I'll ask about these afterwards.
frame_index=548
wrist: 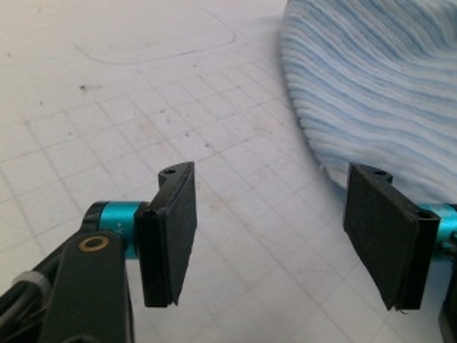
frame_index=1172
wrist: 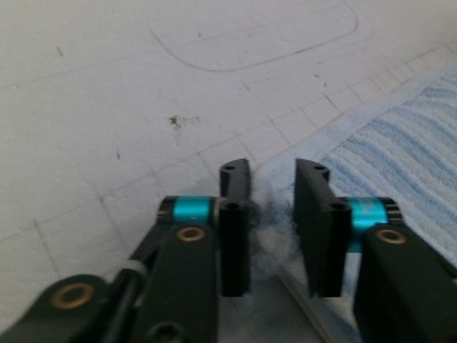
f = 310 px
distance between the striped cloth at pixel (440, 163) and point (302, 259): 99 millimetres
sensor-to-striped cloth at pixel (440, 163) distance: 144 millimetres
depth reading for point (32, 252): 95 millimetres
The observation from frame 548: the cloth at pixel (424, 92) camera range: 202 millimetres
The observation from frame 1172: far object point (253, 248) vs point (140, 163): point (140, 163)
